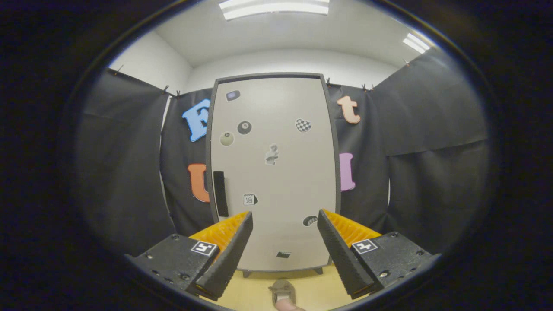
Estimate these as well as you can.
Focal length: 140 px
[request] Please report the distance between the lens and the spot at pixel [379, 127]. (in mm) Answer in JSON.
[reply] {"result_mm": 929}
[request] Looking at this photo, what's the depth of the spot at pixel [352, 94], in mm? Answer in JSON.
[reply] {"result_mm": 1023}
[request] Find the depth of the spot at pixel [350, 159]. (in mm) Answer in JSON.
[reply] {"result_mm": 972}
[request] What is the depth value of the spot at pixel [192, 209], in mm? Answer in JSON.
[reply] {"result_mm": 898}
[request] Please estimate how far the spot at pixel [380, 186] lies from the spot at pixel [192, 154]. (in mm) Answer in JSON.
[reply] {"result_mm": 1585}
